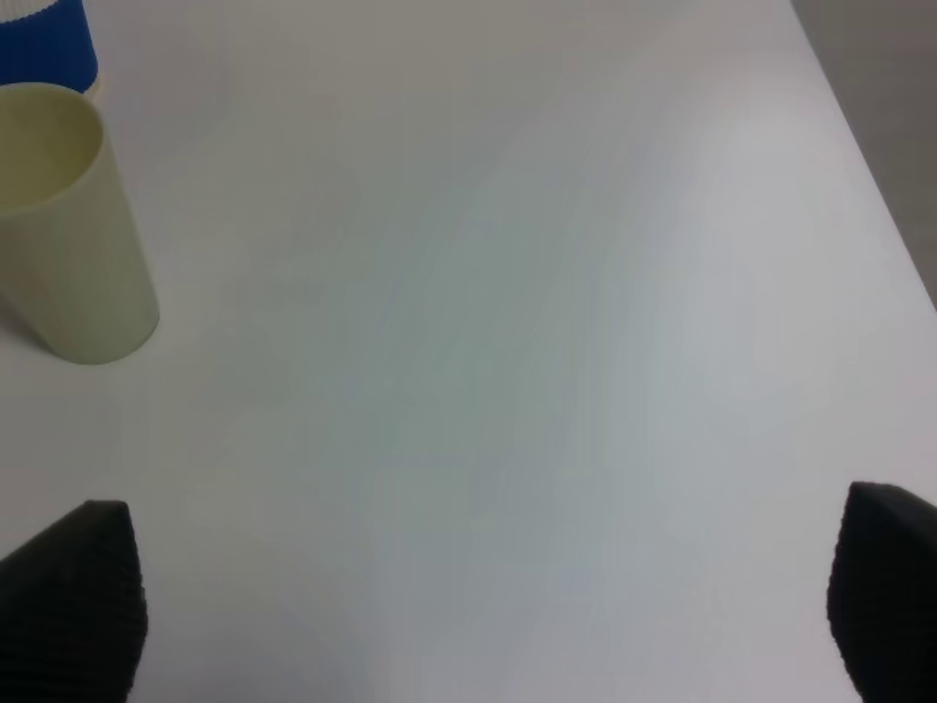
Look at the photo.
fingers to the yellow-green cup at 66,220 forward along the gripper's axis: 9in.
the yellow-green cup at 66,220 lateral offset relative to the gripper: Left 6in.
